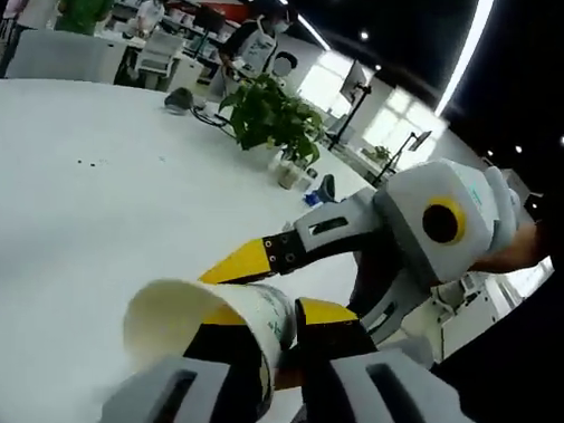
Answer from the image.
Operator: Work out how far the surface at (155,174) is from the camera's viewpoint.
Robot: The camera depth at the surface at (155,174) is 0.502 m.
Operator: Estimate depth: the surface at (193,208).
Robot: From the lens, the surface at (193,208) is about 0.497 m away.
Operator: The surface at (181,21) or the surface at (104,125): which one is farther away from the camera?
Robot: Ranking the surface at (181,21) and the surface at (104,125) by depth, the farther comes out as the surface at (181,21).
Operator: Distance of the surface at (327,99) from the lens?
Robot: The camera's distance to the surface at (327,99) comes out to 5.298 m.
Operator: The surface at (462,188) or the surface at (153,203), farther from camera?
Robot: Between the surface at (462,188) and the surface at (153,203), the greater distance from the camera belongs to the surface at (153,203).
